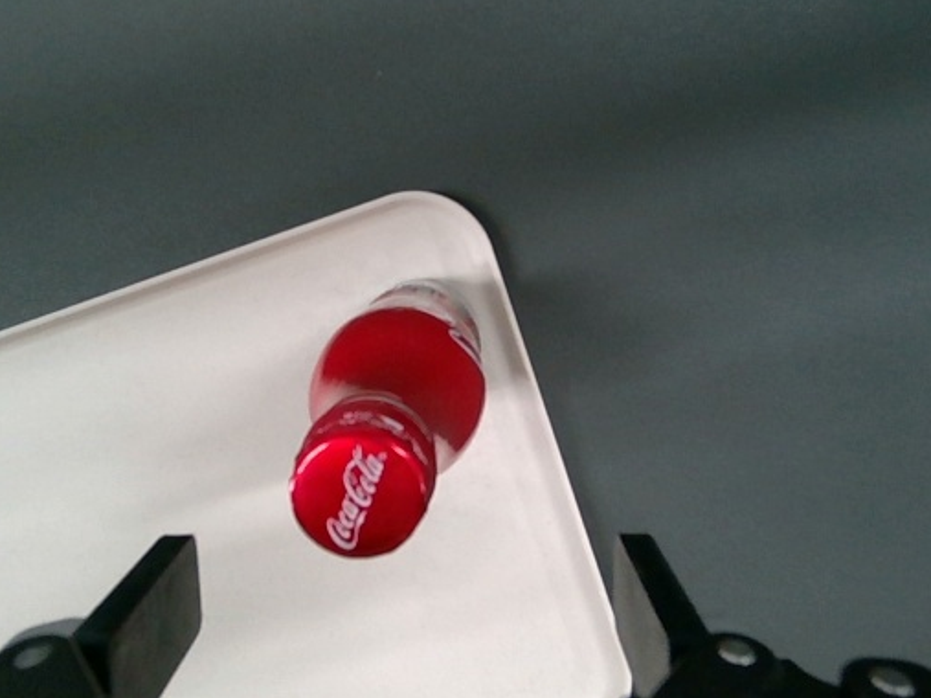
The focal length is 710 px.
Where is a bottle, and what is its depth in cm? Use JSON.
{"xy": [375, 447], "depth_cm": 13.5}
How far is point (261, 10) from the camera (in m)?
0.30
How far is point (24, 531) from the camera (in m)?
0.32
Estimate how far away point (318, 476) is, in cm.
13.5
